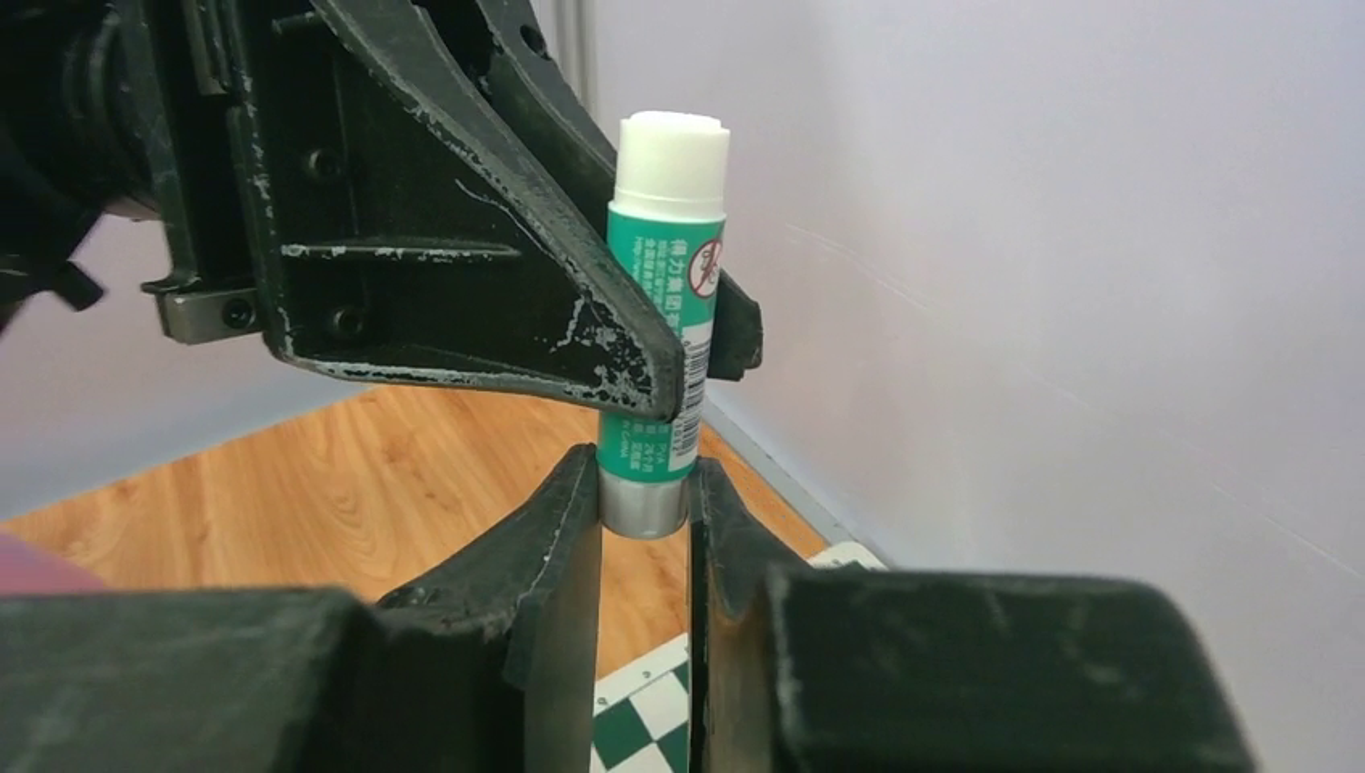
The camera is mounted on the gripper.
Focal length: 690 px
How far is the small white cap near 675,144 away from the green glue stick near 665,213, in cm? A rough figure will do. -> 1 cm.
